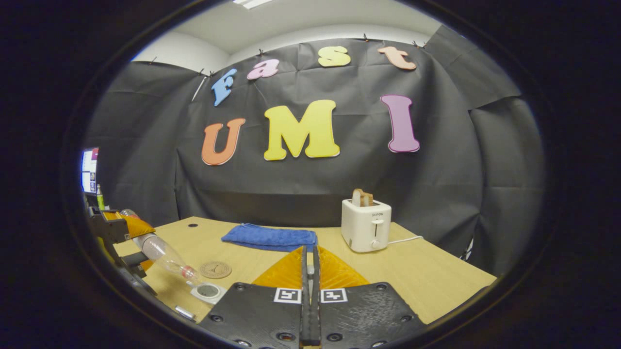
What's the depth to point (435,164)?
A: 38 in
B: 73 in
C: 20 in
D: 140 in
C
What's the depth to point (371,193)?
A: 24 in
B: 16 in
A
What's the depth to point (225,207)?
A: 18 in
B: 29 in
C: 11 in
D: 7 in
B
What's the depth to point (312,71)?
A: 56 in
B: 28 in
B
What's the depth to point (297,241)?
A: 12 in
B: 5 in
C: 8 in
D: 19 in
D
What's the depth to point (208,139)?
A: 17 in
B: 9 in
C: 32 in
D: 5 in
C
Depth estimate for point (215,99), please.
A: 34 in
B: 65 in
A
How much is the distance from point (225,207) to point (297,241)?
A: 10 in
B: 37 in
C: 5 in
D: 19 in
D
